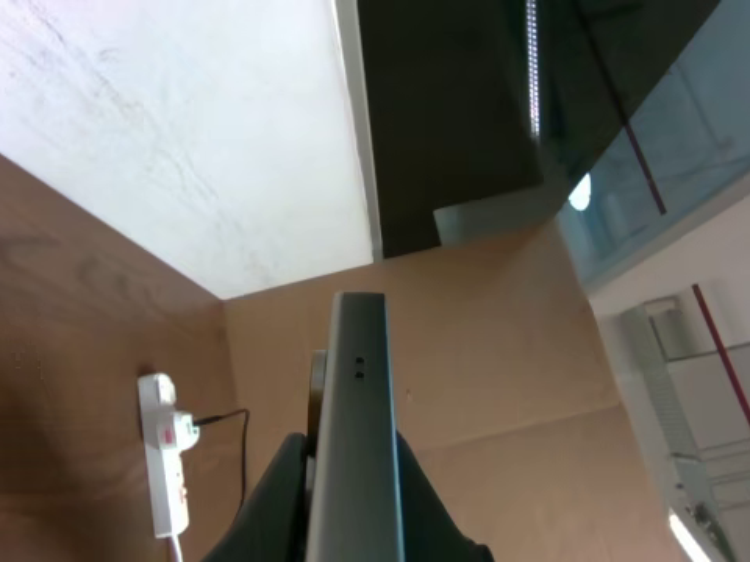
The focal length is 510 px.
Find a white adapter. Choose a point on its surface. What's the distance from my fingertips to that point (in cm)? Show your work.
Where the fingertips would meet: at (342, 461), depth: about 9.5 cm
White adapter: at (167, 428), depth: about 64.9 cm
Ahead = object depth - fingertip depth = 64.9 - 9.5 = 55.4 cm
Right of the fingertips: about -23.0 cm
Down from the fingertips: about 15.5 cm
Distance = sqrt(ahead^2 + right^2 + down^2) = sqrt(55.4^2 + (-23.0)^2 + 15.5^2) = 62.0 cm
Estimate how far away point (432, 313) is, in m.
1.081
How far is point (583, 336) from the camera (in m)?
1.023
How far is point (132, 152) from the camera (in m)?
0.562
